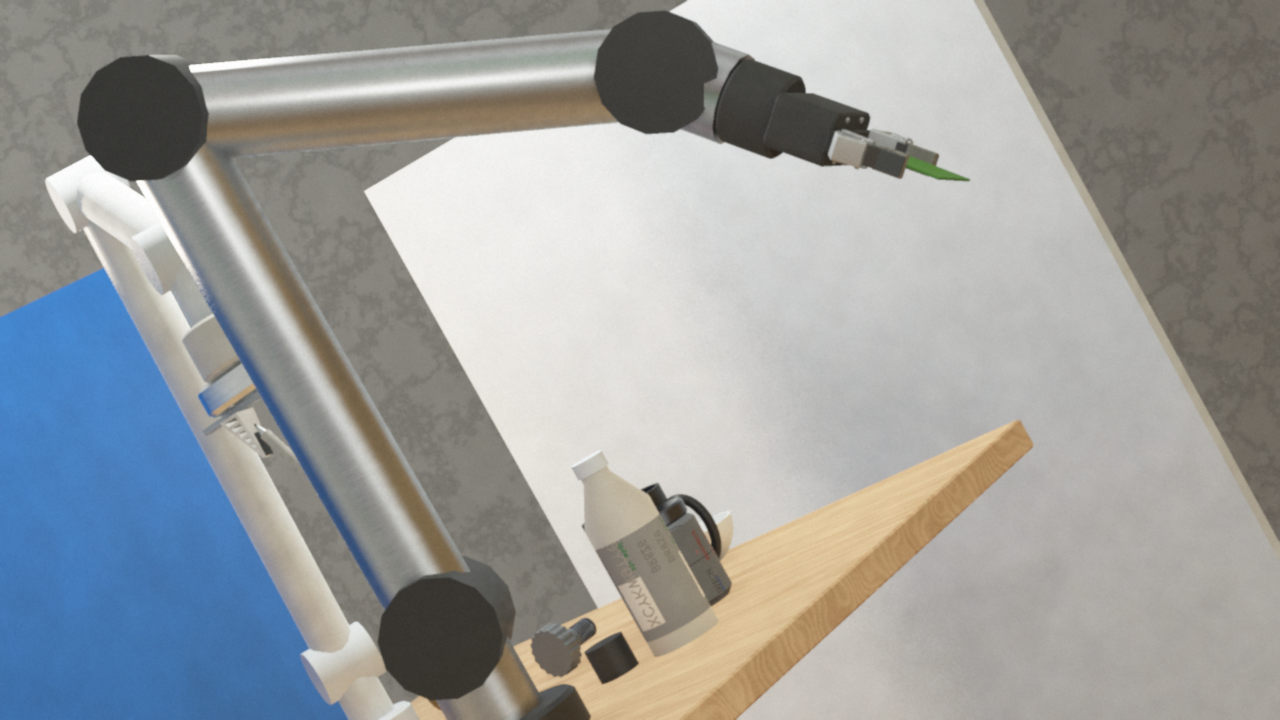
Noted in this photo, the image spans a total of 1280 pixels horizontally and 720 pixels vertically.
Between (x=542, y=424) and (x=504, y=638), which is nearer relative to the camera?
(x=504, y=638)

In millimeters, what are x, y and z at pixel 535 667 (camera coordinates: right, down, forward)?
(-101, 297, 3035)

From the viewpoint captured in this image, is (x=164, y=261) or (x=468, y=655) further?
(x=164, y=261)

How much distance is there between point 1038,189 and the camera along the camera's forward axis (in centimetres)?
316.8

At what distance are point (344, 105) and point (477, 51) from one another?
0.117m

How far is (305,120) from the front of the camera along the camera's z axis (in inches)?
98.42

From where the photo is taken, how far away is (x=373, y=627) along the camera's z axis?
208.97 inches

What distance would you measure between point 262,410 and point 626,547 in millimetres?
2694

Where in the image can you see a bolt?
(561, 646)

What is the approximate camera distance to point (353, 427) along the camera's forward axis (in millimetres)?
2503

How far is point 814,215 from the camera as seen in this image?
330.2cm

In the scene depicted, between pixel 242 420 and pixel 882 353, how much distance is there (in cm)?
86.1

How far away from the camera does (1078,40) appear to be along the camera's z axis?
18.088 feet

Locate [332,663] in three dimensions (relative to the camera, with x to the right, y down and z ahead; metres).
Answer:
(-0.292, 0.288, 2.977)

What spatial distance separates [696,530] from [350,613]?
8.415 feet

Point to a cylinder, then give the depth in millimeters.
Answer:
[611, 657], 2695 millimeters

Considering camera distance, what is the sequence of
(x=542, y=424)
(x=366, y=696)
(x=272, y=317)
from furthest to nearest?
(x=542, y=424)
(x=366, y=696)
(x=272, y=317)

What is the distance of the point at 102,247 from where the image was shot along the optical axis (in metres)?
2.900

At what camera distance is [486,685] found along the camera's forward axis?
8.240ft
